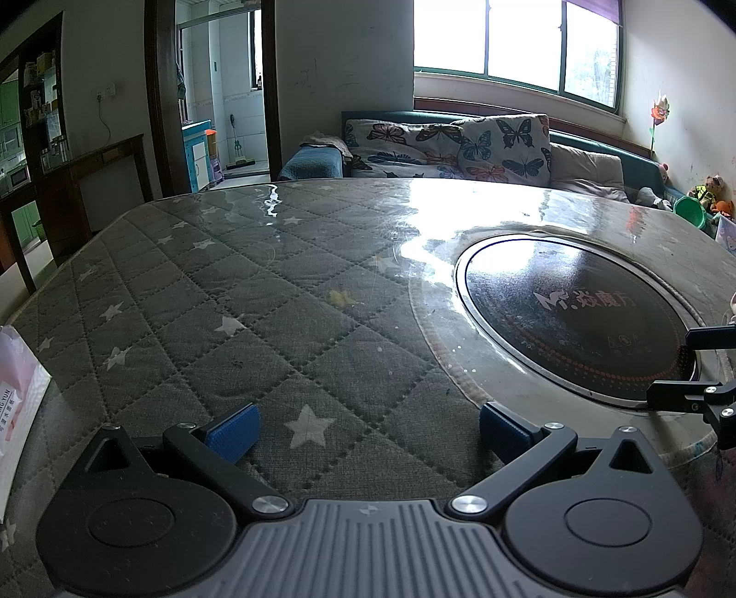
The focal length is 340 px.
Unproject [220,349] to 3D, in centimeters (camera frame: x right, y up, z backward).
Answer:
(-9.6, -1.6, -20.6)

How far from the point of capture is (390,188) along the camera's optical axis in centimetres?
47.4

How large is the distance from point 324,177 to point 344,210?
0.876 meters

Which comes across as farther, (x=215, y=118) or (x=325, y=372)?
(x=215, y=118)

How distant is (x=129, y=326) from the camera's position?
0.738 feet

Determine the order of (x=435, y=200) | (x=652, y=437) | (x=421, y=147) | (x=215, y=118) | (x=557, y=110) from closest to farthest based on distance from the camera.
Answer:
1. (x=652, y=437)
2. (x=435, y=200)
3. (x=421, y=147)
4. (x=557, y=110)
5. (x=215, y=118)

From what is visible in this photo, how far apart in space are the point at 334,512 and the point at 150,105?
2.460 meters

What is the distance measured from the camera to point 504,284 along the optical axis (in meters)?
0.272

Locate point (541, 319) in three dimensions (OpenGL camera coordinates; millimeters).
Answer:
(128, 4, -234)

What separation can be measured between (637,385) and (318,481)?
20.9 centimetres

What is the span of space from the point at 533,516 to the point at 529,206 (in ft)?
1.575

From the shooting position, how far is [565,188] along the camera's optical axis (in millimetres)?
1544

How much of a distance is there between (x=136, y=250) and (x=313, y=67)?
1.784 meters

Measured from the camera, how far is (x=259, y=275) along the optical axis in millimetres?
277

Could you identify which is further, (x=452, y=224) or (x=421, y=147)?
(x=421, y=147)

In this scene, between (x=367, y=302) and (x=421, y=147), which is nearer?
(x=367, y=302)

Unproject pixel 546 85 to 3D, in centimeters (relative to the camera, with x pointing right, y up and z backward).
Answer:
(144.9, 196.6, -200.8)

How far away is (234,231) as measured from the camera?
36.0cm

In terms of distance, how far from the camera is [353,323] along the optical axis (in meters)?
0.227

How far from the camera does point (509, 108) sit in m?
1.878

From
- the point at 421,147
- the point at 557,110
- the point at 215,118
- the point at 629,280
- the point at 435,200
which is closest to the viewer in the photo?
the point at 629,280

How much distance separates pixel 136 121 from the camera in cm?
154.3

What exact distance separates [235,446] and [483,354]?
0.154 m
